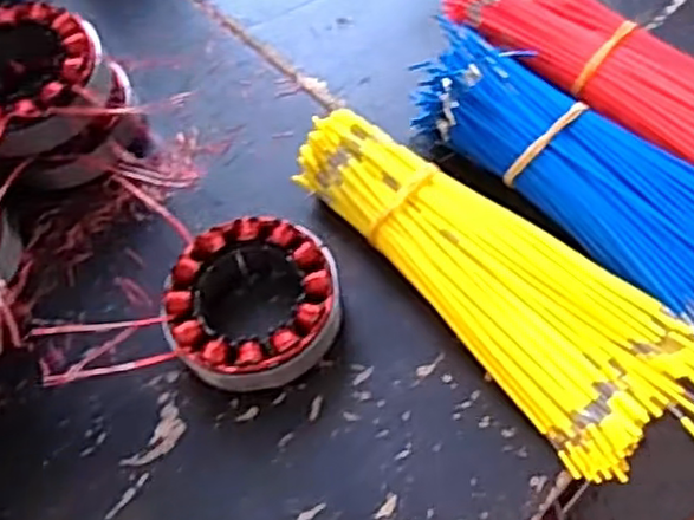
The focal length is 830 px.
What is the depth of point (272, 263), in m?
0.416
